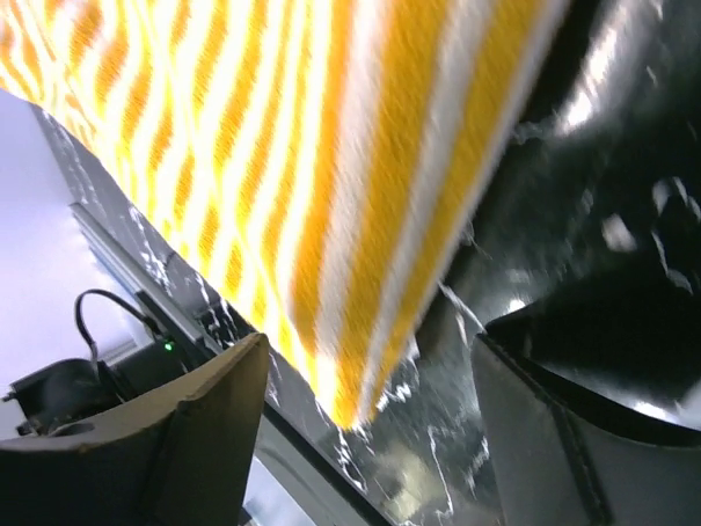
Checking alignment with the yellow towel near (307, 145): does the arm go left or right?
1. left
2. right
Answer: 1.
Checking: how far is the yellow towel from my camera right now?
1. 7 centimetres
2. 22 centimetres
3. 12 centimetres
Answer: 3.
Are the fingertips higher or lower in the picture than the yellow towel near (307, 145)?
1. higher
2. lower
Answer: 2.
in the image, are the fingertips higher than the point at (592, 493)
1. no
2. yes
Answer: 2.
